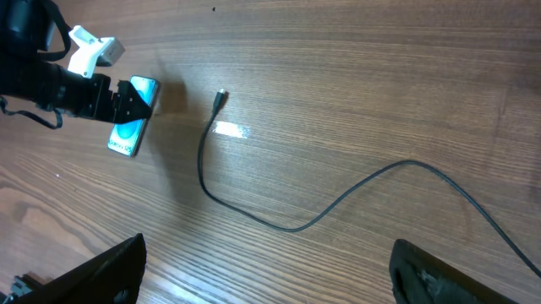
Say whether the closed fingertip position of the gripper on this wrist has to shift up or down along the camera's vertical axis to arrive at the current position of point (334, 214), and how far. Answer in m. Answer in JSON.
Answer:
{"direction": "down", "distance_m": 0.043}

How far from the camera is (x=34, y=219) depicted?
55.7 centimetres

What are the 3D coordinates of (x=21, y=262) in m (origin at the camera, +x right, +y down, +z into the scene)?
(-0.496, 0.224, 0.548)

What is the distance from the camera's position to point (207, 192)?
0.41 m

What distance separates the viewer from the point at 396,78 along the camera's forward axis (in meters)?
0.34

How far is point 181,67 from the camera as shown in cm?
48.0

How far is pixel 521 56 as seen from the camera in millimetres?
296

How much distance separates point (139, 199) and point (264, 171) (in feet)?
0.75

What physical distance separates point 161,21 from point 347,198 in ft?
1.54

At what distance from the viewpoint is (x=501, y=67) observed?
30.1 centimetres

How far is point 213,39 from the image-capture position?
1.521 feet

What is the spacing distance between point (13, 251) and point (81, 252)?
203 millimetres

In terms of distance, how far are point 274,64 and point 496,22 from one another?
0.27 m

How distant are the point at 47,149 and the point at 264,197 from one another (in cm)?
51.4

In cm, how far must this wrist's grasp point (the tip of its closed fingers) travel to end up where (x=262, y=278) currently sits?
29.6

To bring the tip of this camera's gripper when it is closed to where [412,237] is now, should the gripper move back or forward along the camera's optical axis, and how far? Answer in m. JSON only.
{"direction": "forward", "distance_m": 0.210}

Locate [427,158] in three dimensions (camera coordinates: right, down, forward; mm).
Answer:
(183, 8, 313)

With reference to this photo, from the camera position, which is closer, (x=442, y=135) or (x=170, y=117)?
(x=442, y=135)

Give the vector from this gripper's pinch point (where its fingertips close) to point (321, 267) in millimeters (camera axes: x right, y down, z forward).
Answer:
(66, 107, 240)

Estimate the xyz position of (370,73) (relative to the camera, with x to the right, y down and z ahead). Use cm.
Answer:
(13.4, -10.2, 35.4)

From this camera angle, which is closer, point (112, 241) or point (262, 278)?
point (262, 278)

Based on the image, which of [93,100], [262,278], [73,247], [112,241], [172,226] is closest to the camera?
[262,278]

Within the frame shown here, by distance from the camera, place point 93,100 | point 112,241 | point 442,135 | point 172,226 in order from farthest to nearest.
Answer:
point 112,241, point 172,226, point 93,100, point 442,135

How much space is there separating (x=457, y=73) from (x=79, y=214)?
0.64 meters

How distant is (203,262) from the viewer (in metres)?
0.40

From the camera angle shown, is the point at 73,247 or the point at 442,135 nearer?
the point at 442,135

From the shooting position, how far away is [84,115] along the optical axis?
0.38m
